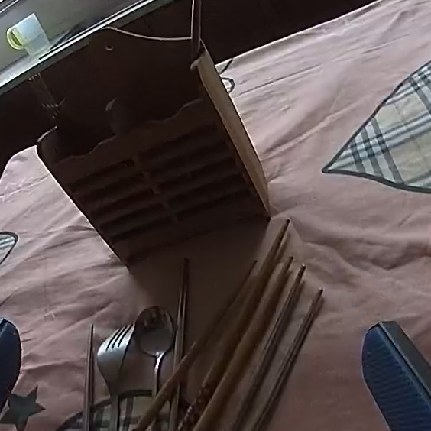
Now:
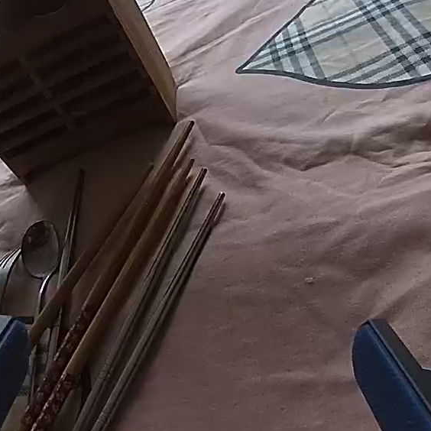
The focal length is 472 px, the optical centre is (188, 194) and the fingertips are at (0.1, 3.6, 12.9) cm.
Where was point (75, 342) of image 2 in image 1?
[197, 415]
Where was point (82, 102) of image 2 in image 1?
[186, 197]
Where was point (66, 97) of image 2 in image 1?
[172, 193]
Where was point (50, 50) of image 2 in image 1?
[162, 153]
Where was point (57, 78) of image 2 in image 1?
[166, 176]
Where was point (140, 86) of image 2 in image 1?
[242, 187]
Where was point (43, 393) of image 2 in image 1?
out of view
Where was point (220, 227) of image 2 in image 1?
[320, 319]
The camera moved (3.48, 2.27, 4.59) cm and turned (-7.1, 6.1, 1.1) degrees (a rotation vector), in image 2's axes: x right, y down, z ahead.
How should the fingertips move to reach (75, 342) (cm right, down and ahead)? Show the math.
Match in image 1: (197, 415)
Lens distortion: too large to triangulate
Depth ≈ 21.8 cm
Right of the camera ≈ -5.5 cm
Down from the camera ≈ 7.3 cm
Offset = (right, down, depth) - fingertips = (-5.5, 7.3, 21.8) - (0.1, 3.6, 12.9) = (-5.6, 3.7, 8.9) cm
Between the fingers? no
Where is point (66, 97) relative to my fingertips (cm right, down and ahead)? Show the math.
Match in image 1: (172, 193)
Lens distortion: too large to triangulate
Depth ≈ 32.0 cm
Right of the camera ≈ -8.6 cm
Down from the camera ≈ -6.8 cm
Offset = (right, down, depth) - fingertips = (-8.6, -6.8, 32.0) - (0.1, 3.6, 12.9) = (-8.7, -10.4, 19.1) cm
Between the fingers? no
